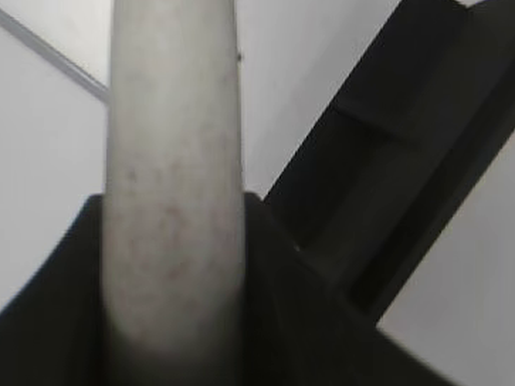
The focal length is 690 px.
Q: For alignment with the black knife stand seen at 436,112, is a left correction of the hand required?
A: no
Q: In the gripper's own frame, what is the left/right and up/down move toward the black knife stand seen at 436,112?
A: right 107 millimetres, down 47 millimetres
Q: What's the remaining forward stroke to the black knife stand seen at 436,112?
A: ~150 millimetres
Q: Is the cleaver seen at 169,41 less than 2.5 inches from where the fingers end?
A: yes
